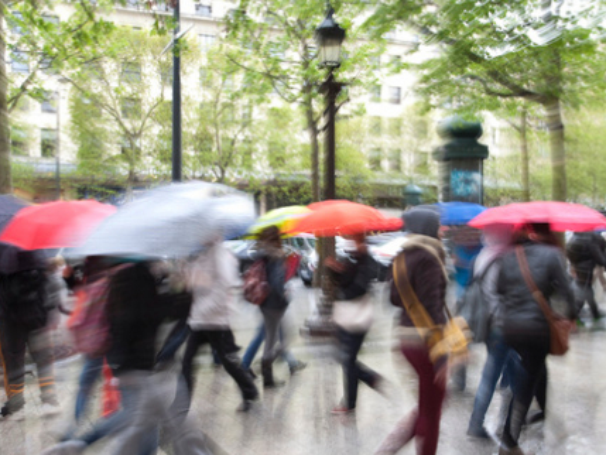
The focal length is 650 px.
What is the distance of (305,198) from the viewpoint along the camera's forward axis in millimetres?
37614

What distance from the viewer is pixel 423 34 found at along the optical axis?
35.6ft

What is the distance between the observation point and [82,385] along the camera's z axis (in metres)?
4.65

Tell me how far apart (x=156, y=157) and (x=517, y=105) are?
21.1 metres

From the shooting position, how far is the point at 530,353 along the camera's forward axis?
4.02 metres

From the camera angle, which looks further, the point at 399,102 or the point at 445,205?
the point at 399,102

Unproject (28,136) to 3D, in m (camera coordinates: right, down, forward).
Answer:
(-13.22, -4.40, 32.08)

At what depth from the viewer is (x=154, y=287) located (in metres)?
3.24

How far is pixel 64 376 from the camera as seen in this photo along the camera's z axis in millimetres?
7305

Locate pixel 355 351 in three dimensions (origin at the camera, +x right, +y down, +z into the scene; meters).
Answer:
(0.41, 0.97, 5.13)

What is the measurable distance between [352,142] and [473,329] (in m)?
31.0

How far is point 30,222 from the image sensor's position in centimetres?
469

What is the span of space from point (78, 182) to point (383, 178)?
17.1 meters

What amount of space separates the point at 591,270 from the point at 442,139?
176 inches

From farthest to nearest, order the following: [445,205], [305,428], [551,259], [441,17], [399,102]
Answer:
[399,102]
[441,17]
[445,205]
[305,428]
[551,259]

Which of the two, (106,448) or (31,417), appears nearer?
(106,448)

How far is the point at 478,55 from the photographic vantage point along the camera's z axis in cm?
1028

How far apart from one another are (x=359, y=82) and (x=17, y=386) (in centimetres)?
1239

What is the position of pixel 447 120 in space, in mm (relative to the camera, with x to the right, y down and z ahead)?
(2839, -2099, 12752)

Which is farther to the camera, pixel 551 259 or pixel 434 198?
pixel 434 198

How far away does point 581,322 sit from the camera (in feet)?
32.1

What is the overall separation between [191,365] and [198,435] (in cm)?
170

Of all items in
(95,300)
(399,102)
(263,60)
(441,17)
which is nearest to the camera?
(95,300)
